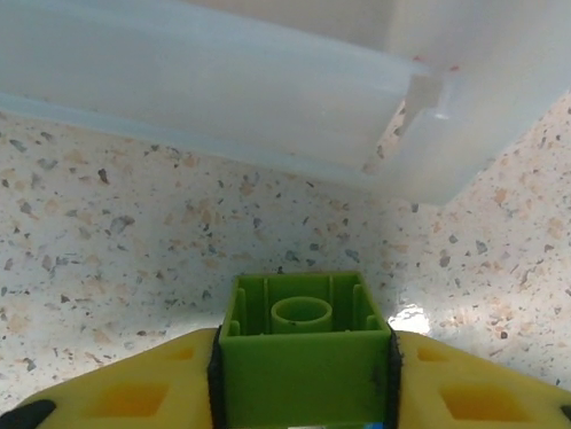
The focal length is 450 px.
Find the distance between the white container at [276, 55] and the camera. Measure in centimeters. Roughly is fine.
6 centimetres
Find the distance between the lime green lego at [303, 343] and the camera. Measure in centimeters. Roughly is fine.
9 centimetres
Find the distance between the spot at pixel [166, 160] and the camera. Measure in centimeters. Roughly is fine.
10 centimetres
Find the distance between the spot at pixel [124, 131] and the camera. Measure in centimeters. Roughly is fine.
7 centimetres
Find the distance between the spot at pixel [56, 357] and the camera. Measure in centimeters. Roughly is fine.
12 centimetres
